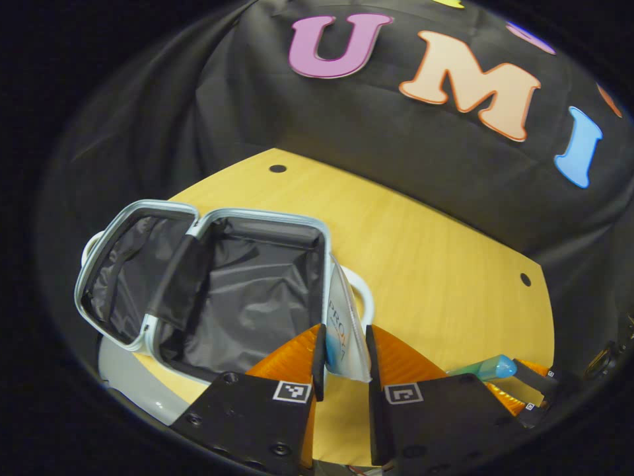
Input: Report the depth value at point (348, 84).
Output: Close to 415 millimeters.
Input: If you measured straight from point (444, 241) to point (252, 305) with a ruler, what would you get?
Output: Somewhere around 467 millimeters.
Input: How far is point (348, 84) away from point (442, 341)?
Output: roughly 694 millimeters
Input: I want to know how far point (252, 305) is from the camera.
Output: Roughly 300 millimeters from the viewpoint.
